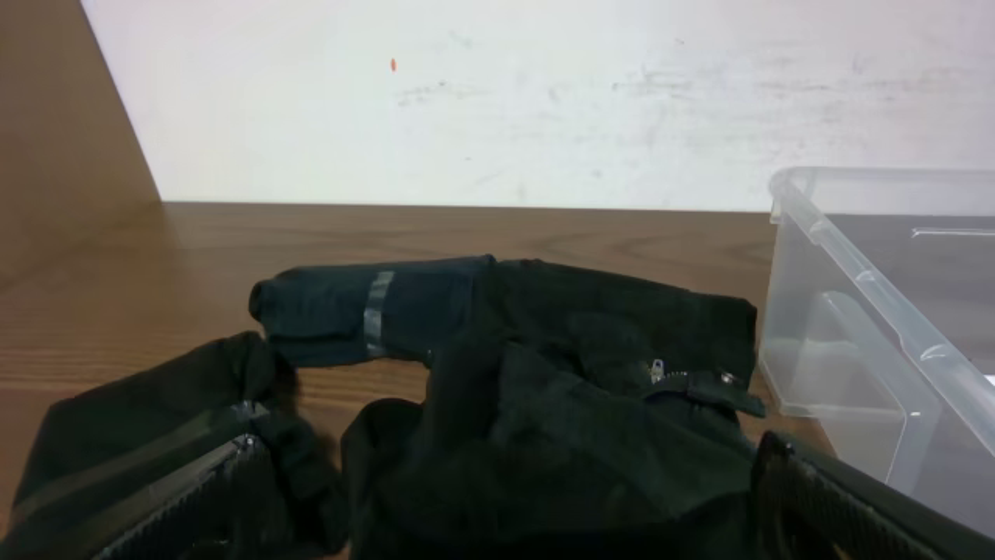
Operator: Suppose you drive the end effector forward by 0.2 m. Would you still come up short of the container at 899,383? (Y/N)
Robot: N
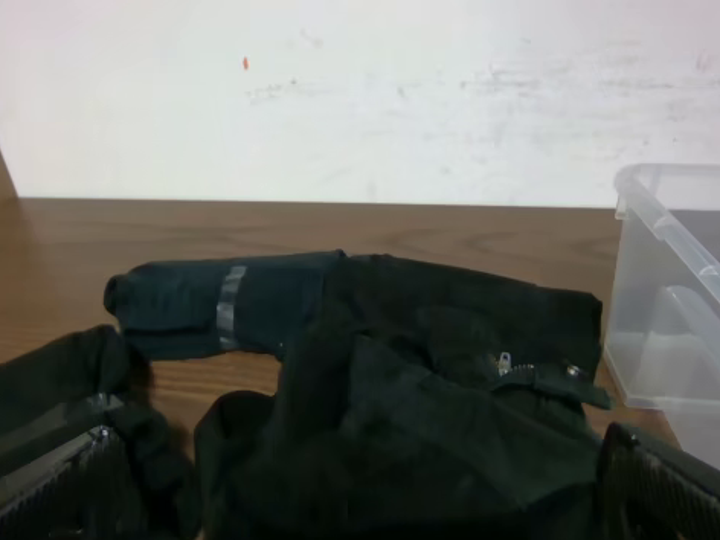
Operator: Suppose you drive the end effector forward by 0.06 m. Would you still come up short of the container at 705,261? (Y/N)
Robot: Y
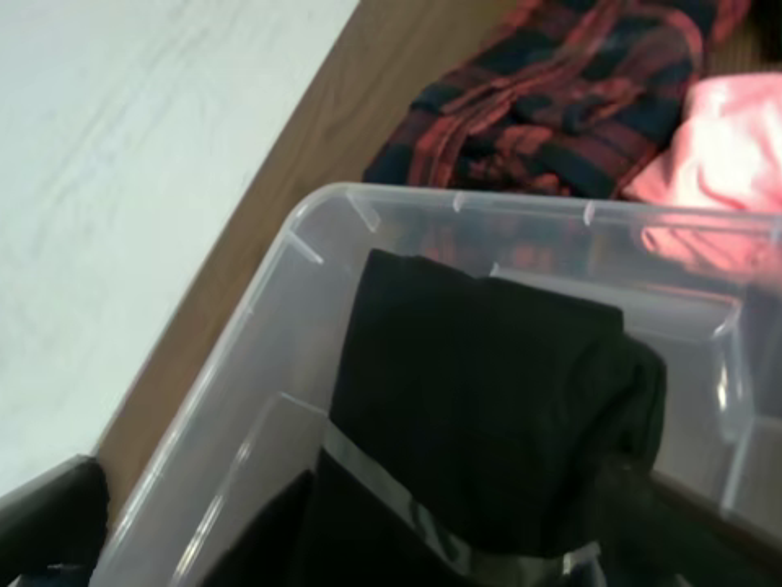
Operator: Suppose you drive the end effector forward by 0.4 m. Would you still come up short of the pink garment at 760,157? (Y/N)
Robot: N
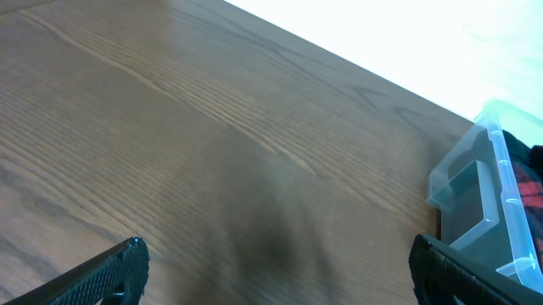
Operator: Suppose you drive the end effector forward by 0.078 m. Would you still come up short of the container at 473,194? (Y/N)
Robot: Y
